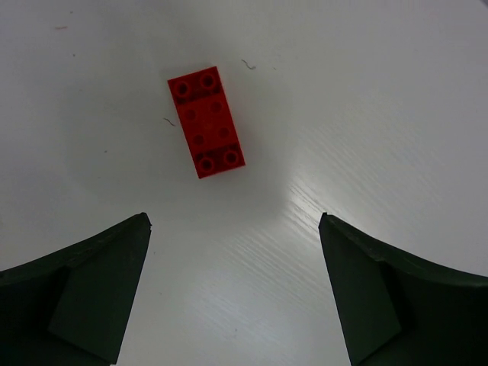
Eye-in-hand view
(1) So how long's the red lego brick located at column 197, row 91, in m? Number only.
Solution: 0.063
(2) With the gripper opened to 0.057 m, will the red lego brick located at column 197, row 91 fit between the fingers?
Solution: Yes
